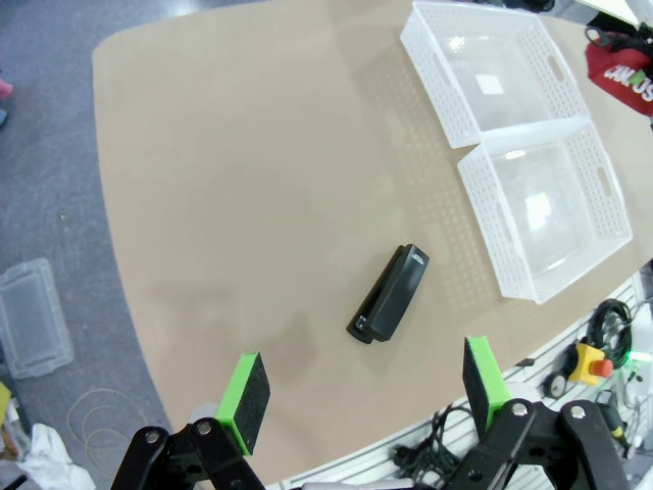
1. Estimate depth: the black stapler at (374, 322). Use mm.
365 millimetres.
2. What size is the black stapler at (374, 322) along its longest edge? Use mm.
119 millimetres.
